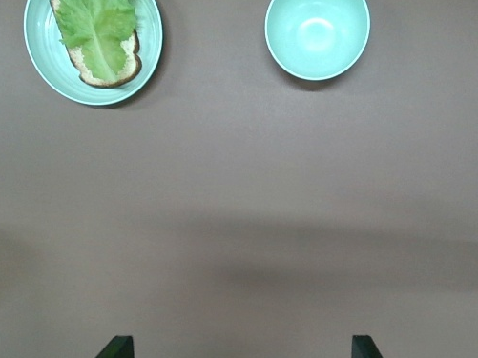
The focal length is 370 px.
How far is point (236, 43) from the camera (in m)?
0.537
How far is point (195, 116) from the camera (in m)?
0.557
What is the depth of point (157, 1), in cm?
53.5
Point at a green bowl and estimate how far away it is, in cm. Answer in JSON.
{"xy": [318, 16], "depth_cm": 51.3}
